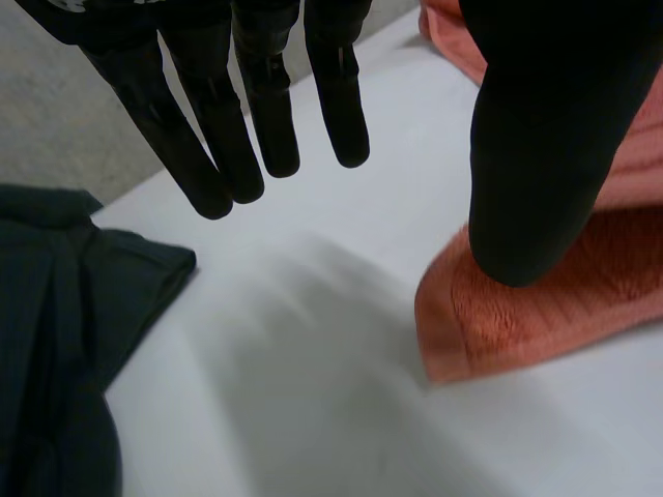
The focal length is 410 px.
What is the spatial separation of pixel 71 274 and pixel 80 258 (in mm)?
24

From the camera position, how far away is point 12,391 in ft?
0.58

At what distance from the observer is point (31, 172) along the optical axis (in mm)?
517

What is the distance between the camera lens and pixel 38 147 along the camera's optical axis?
512 mm

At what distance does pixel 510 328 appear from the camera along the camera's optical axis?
0.14m

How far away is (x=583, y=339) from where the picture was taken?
0.437 feet

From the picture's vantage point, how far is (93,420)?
189 millimetres

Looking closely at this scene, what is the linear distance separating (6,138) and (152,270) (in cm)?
40.1

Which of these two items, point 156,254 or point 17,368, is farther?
point 156,254

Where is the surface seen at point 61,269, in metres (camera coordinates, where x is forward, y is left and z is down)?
(0.238, 0.160, 0.010)

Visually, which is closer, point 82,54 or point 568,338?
point 568,338

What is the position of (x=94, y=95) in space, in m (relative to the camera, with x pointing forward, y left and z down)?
(0.525, 0.309, -0.204)

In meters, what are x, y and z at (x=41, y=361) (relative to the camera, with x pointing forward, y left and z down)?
(0.197, 0.142, 0.054)

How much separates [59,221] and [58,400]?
0.475 feet

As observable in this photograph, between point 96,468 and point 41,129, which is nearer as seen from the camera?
point 96,468

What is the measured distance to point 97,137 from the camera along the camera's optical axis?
21.38 inches

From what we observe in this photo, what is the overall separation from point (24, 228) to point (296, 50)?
521 millimetres

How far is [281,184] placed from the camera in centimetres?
31.4

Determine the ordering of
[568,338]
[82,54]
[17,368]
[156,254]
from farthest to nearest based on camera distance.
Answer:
[82,54] → [156,254] → [17,368] → [568,338]

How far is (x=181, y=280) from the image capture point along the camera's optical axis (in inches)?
10.09

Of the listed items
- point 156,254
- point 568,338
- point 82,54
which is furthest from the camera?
point 82,54

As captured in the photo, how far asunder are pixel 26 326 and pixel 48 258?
5.4 centimetres
